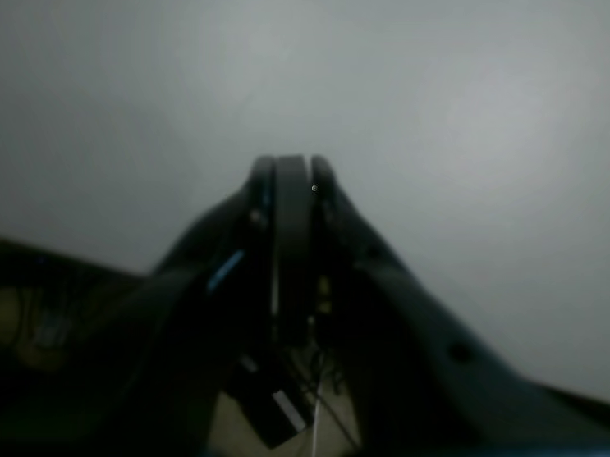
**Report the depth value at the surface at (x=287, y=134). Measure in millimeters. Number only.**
150

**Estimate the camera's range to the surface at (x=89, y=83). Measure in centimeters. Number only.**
15.3

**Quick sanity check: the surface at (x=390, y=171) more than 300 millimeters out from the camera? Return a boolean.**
False

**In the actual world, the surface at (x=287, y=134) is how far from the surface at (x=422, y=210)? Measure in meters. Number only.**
0.051

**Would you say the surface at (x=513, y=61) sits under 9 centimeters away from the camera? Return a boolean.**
False

